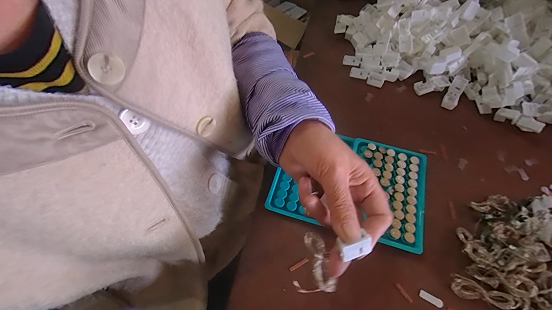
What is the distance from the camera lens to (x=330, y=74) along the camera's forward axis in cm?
44.2

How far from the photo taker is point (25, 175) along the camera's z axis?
160mm

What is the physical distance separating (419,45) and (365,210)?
0.319 metres

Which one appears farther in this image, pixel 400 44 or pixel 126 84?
pixel 400 44

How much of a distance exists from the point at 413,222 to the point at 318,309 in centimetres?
14.7

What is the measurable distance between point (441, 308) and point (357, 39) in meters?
0.410

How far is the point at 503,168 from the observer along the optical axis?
35.5 cm

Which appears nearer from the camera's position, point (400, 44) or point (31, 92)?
point (31, 92)

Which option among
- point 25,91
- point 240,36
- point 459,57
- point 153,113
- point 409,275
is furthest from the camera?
point 459,57

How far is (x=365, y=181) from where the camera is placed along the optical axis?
0.804ft

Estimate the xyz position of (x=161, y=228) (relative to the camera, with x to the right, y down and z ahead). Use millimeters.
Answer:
(-107, 68, 241)

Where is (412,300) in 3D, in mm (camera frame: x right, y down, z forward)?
(146, 156, 278)

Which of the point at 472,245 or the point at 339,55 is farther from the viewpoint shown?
the point at 339,55

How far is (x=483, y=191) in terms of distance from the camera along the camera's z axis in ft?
1.101

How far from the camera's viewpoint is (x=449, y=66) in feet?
1.348

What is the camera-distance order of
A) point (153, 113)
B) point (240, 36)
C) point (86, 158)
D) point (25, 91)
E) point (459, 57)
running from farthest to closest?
point (459, 57) > point (240, 36) > point (153, 113) > point (86, 158) > point (25, 91)

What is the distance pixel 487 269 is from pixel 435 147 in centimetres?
16.1

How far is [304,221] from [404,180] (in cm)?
13.9

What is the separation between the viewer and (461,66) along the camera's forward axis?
0.410 meters

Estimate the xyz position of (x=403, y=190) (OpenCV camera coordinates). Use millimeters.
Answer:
(159, 44, 323)

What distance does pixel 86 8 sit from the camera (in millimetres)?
172

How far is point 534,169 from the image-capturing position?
35.7cm

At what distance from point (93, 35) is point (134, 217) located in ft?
0.462
